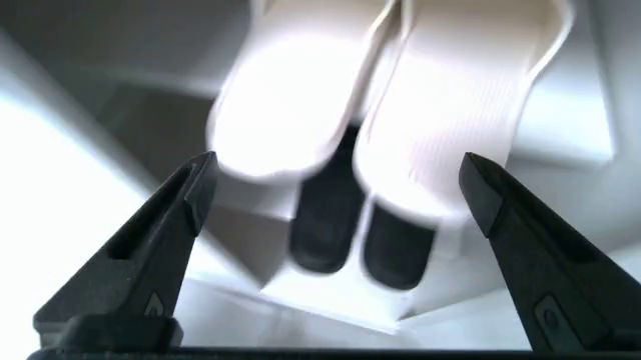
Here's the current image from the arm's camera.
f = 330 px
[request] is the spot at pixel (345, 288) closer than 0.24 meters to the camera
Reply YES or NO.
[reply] NO.
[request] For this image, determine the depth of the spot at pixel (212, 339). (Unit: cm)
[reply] 68.5
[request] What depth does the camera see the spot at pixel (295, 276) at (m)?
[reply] 0.602
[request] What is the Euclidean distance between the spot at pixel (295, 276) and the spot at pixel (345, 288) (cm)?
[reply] 9.3
